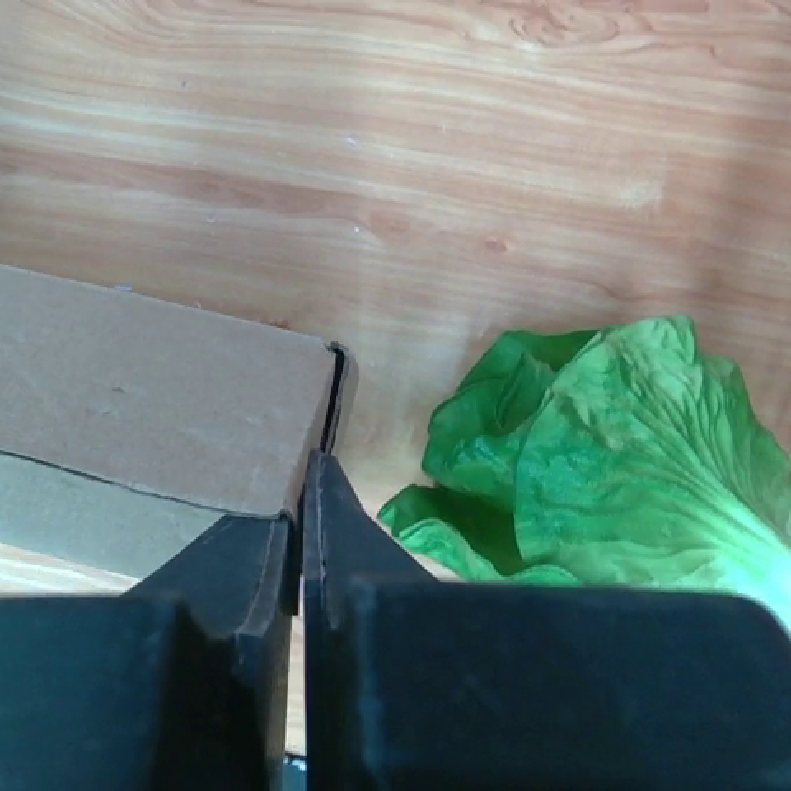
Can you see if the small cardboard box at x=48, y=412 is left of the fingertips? yes
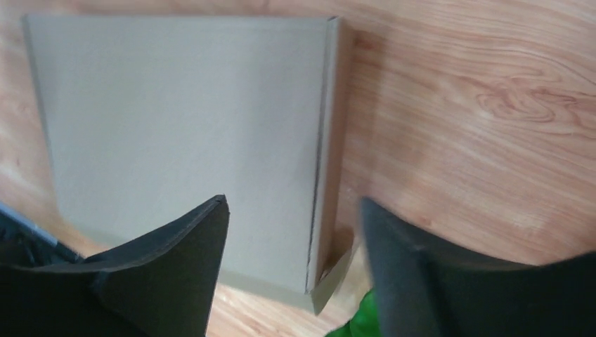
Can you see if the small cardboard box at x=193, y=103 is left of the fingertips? yes
